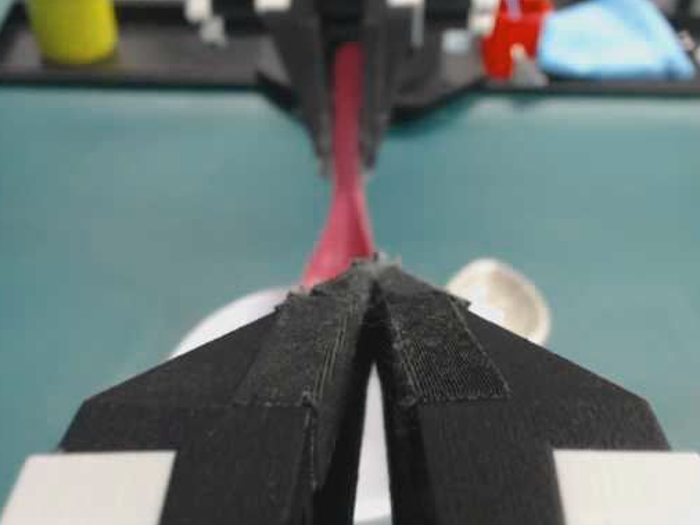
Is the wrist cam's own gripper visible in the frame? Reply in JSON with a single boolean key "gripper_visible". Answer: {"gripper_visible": true}
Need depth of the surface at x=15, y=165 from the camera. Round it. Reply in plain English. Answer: Close to 63 cm.
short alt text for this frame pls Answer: Two black robot grippers and a red utensil over a teal table
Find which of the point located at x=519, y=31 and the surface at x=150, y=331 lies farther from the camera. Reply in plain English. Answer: Probably the point located at x=519, y=31.
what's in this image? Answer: Looking past a black two-finger gripper with fabric-like tape on its tips, a second gripper across a teal work surface holds a red utensil-like object over something round and white, with a small off-white dish-like item to the right.
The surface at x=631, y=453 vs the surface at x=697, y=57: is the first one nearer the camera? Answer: Yep
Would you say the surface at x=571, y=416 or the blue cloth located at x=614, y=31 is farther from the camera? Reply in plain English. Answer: That would be the blue cloth located at x=614, y=31.
